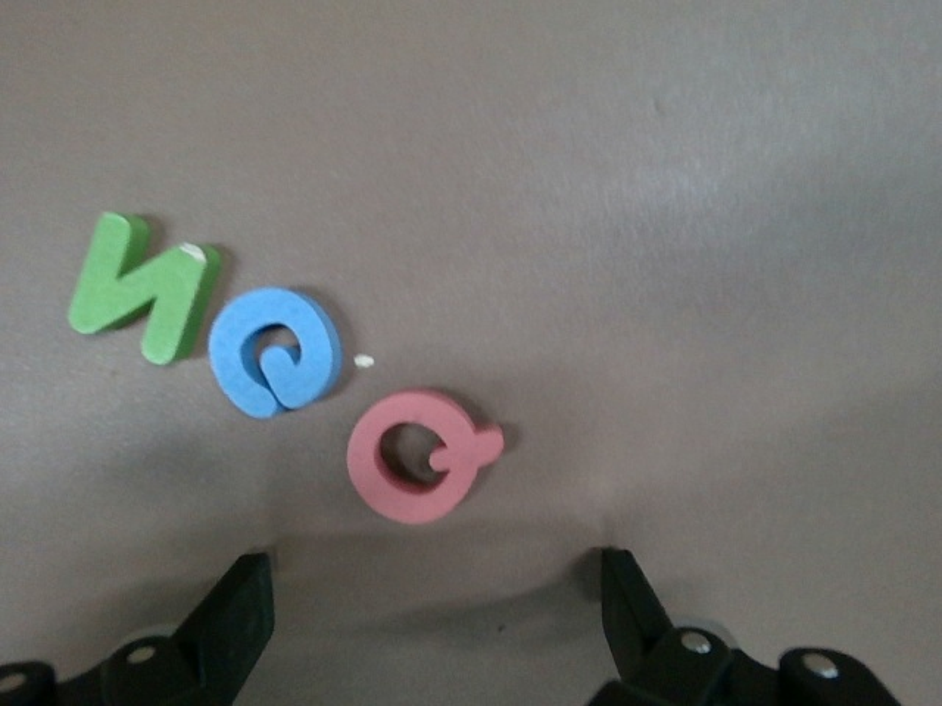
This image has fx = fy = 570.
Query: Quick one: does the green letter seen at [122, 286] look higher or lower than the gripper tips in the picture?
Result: In the picture, the green letter seen at [122, 286] appears higher than the gripper tips.
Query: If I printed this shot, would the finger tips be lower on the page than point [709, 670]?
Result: No.
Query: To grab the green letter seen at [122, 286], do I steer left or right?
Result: The green letter seen at [122, 286]? left.
